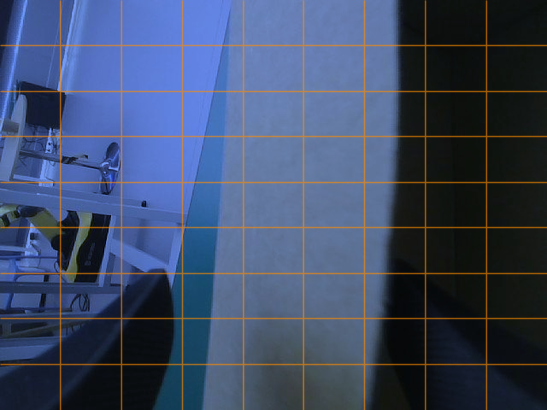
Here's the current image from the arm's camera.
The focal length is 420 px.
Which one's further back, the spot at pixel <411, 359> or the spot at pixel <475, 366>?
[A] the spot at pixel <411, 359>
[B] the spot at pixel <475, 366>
A
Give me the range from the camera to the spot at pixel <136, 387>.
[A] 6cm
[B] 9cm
B
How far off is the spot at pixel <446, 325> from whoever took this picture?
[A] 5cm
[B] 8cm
B
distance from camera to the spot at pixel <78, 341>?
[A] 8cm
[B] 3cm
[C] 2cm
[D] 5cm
A
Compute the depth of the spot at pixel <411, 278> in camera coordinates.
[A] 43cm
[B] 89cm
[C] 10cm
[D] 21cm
C
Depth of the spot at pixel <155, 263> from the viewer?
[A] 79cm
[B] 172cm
B
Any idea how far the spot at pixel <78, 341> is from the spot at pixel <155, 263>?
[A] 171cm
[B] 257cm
A
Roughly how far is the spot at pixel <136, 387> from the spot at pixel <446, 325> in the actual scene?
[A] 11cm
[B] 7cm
B
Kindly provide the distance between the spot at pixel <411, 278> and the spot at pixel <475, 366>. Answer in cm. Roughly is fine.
3cm.
